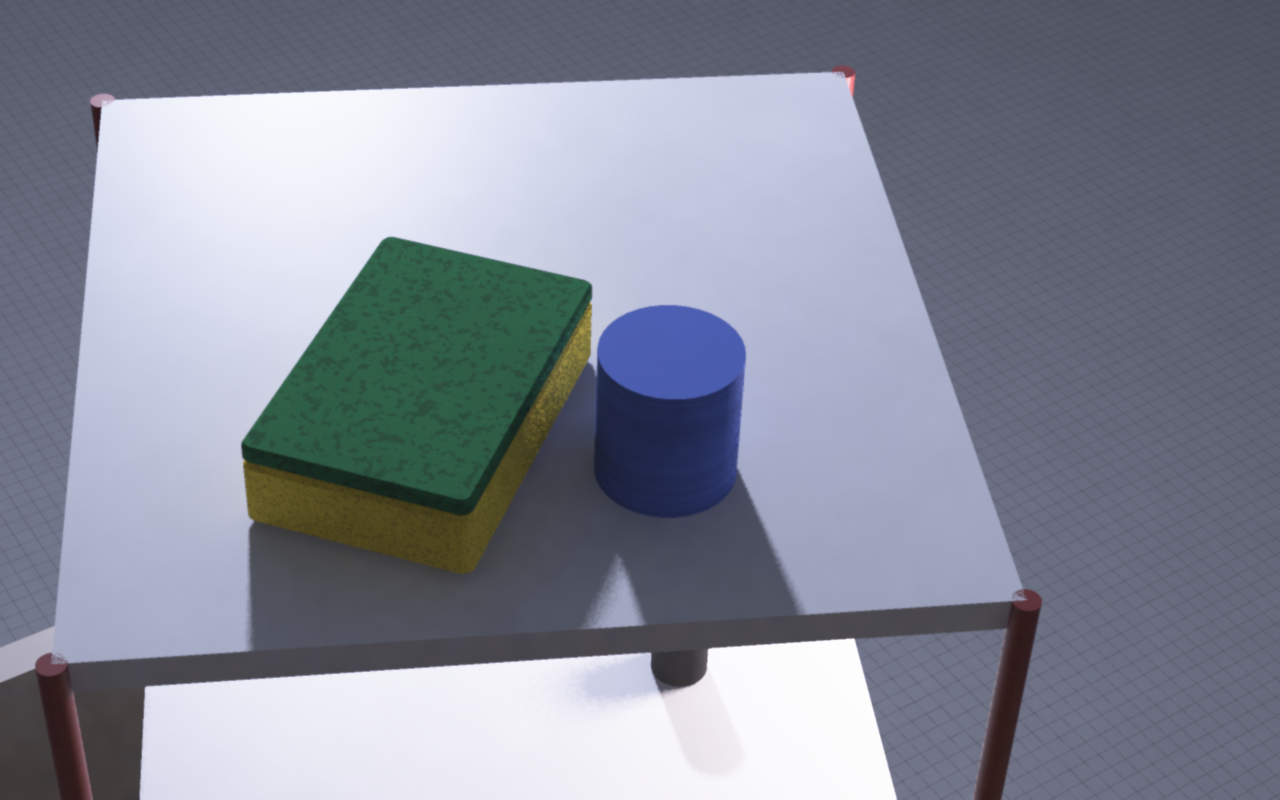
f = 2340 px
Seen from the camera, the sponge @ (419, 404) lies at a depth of 65.4cm.
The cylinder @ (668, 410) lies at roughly 63.8cm from the camera.
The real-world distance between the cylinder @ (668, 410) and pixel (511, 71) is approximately 247.0cm.
